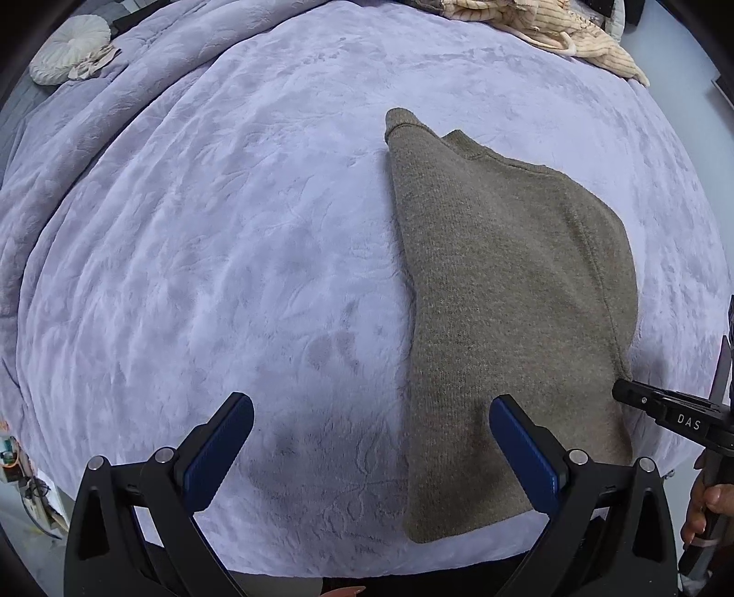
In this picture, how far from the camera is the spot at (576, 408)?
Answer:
14.5 centimeters
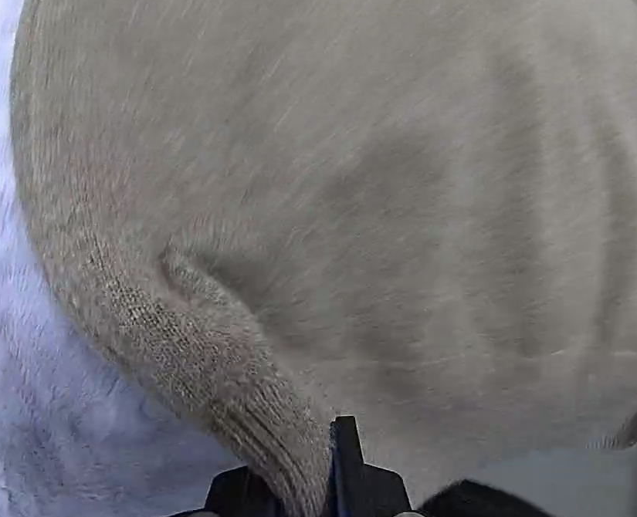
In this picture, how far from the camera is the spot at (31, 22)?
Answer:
11.2 centimeters
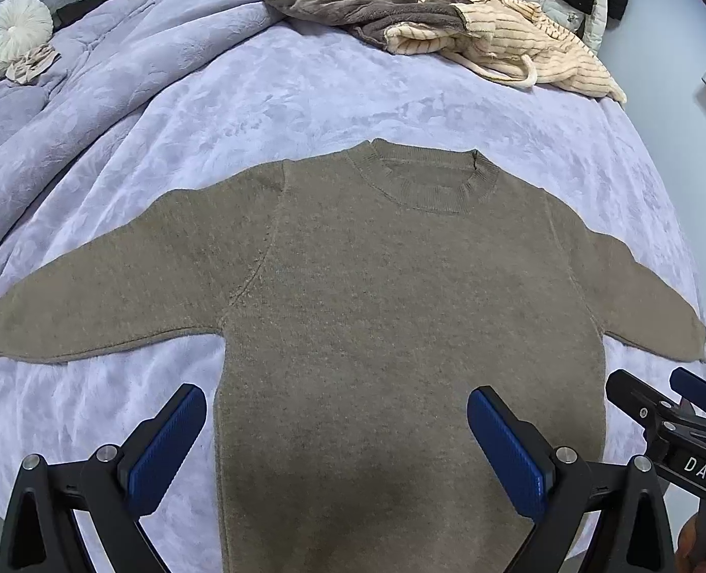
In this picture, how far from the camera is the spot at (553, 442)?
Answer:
24.3 centimeters
